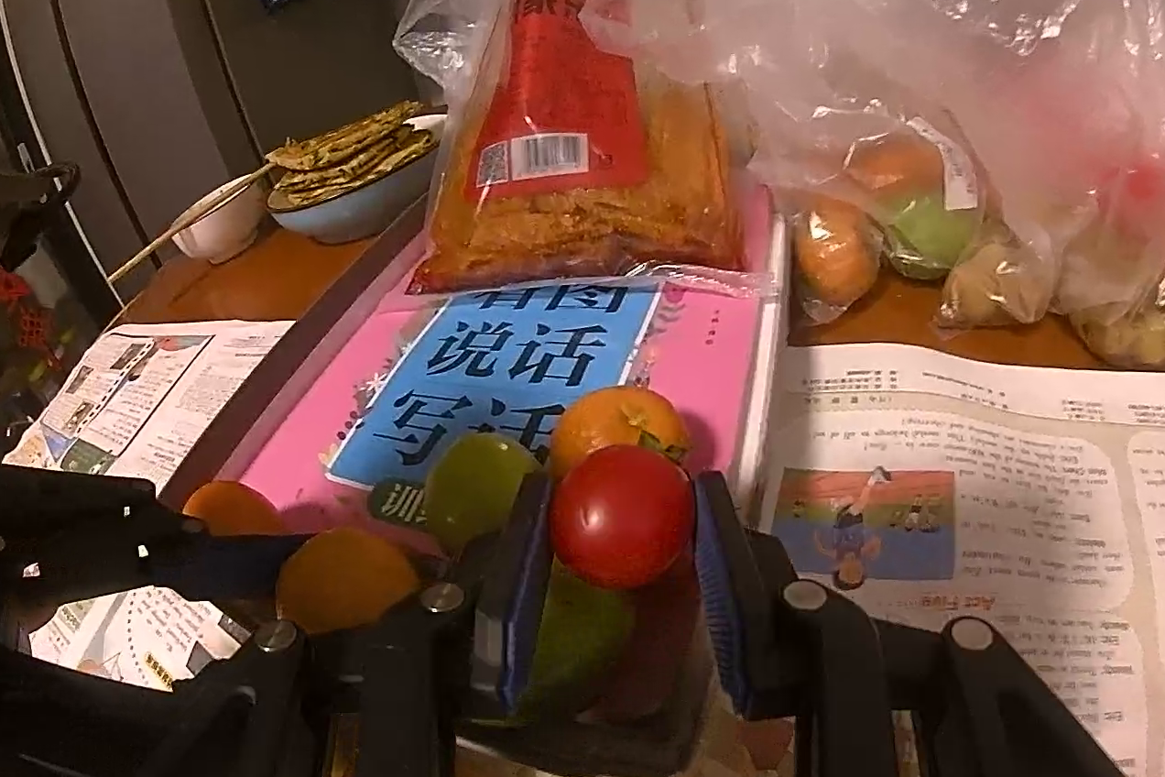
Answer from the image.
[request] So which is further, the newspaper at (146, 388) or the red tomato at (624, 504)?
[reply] newspaper
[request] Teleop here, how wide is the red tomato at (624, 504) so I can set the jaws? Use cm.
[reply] 2.8
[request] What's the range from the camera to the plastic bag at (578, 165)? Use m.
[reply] 0.252
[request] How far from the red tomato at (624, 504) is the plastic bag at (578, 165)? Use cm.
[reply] 18.7
